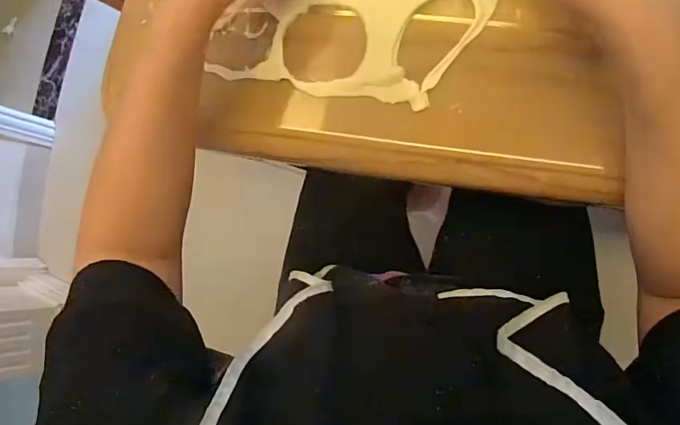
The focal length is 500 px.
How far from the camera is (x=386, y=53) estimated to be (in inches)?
14.09

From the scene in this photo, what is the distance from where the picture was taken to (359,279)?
1.143ft

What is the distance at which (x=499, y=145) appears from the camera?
342 millimetres

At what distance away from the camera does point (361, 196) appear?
2.267 feet

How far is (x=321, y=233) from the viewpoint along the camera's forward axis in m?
0.678

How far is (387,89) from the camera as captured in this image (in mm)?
356

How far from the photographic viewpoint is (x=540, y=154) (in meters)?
0.337
